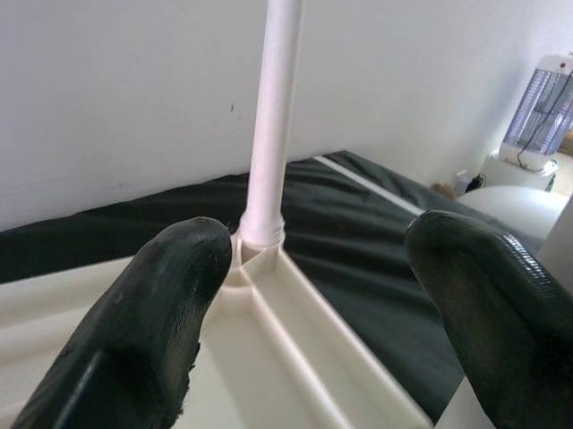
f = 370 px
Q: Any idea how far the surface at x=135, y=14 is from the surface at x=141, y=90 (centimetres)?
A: 7.3 centimetres
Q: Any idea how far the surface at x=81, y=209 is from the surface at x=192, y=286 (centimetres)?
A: 39.7 centimetres
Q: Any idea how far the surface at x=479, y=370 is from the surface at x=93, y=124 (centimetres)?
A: 40.7 centimetres
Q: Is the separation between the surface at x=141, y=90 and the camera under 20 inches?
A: yes
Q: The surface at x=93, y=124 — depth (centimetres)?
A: 37.5 centimetres
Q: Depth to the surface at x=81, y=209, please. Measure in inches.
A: 16.0 inches
